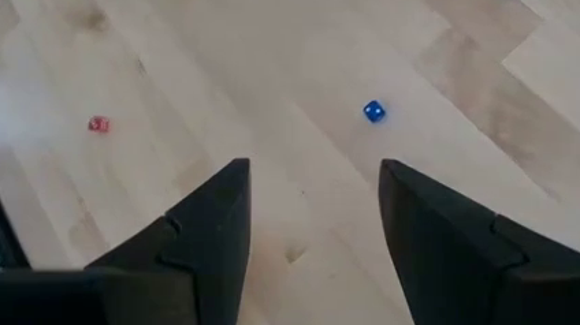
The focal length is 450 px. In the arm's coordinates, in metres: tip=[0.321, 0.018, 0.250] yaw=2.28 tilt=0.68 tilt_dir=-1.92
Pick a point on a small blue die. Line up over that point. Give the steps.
Small blue die: at (372, 109)
Going straight down, the gripper lands at: (416, 195)
Offset right in the image ≈ -0.029 m
Offset up in the image ≈ 0.070 m
Image right, in the arm's axes = (cos(yaw), sin(yaw)) = (cos(2.28), sin(2.28)) = (-0.651, 0.759)
Image up, in the arm's axes = (-sin(yaw), cos(yaw)) = (-0.759, -0.651)
Move = offset right · image right + offset up · image up = -0.029 · (-0.651, 0.759) + 0.070 · (-0.759, -0.651) = (-0.034, -0.068) m
Target = tip + move = (0.321, 0.018) + (-0.034, -0.068) = (0.287, -0.050) m
Distance to move = √((-0.034)² + (-0.068)²) = 0.076 m
Lined up to begin with (within 0.02 m)? 0.076 ≥ 0.02, so no
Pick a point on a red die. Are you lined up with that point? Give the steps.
Red die: at (99, 123)
Going straight down, the gripper lands at: (416, 195)
Offset right in the image ≈ -0.315 m
Offset up in the image ≈ 0.077 m
Image right, in the arm's axes = (cos(yaw), sin(yaw)) = (cos(2.28), sin(2.28)) = (-0.651, 0.759)
Image up, in the arm's axes = (-sin(yaw), cos(yaw)) = (-0.759, -0.651)
Move = offset right · image right + offset up · image up = -0.315 · (-0.651, 0.759) + 0.077 · (-0.759, -0.651) = (0.147, -0.289) m
Target = tip + move = (0.321, 0.018) + (0.147, -0.289) = (0.468, -0.271) m
Distance to move = √(0.147² + (-0.289)²) = 0.324 m
Lined up (within 0.02 m)? 0.324 ≥ 0.02, so no
